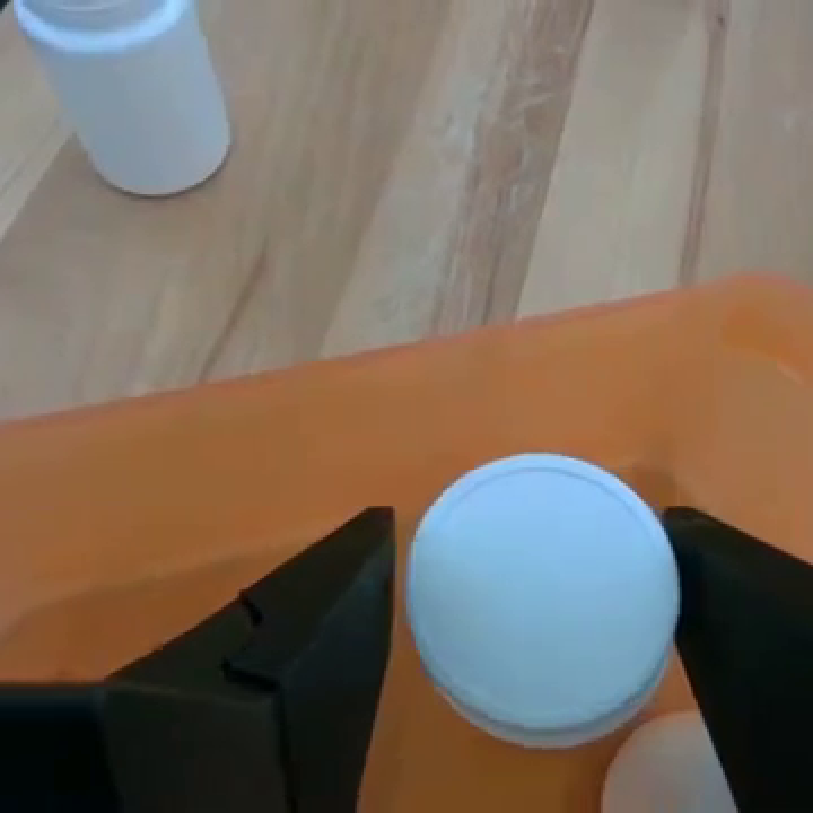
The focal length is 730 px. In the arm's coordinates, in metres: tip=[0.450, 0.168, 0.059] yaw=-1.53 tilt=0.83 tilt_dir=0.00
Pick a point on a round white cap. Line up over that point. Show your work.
Round white cap: pixel (538, 565)
Where the gripper would land: (525, 534)
Error right in the image ≈ 0.000 m
Error up in the image ≈ -0.008 m
Image right, in the arm's axes = (cos(yaw), sin(yaw)) = (cos(-1.53), sin(-1.53)) = (0.041, -0.999)
Image up, in the arm's axes = (-sin(yaw), cos(yaw)) = (0.999, 0.041)
Move = error right × image right + error up × image up = 0.000 × (0.041, -0.999) + (-0.008) × (0.999, 0.041) = (-0.008, 0.000) m
New position = tip + move = (0.450, 0.168) + (-0.008, 0.000) = (0.442, 0.168) m
Length of the move = √((-0.008)² + 0.000²) = 0.008 m
Lined up before moving (within 0.02 m)? 0.008 < 0.02, so yes
